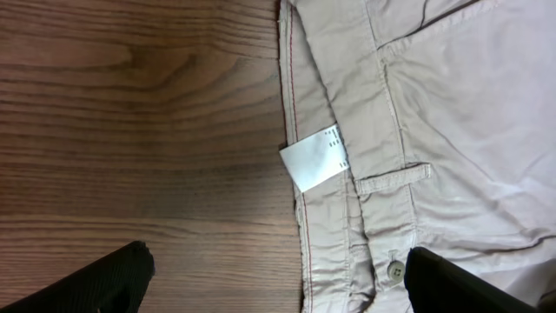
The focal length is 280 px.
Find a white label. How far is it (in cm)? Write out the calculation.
Position in the image: (314, 158)
Opposite edges: (289, 172), (343, 146)
Span in the image = sqrt((343 - 289)^2 + (172 - 146)^2) = 60 px
Real span ≈ 4.5 cm
Depth = focal length * real span / span in the image = 280 * 4.5 / 60 = 21.0 cm
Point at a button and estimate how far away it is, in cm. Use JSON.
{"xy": [395, 271], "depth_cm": 25.9}
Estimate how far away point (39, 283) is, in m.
0.225
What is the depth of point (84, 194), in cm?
20.3
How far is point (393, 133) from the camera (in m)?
0.211
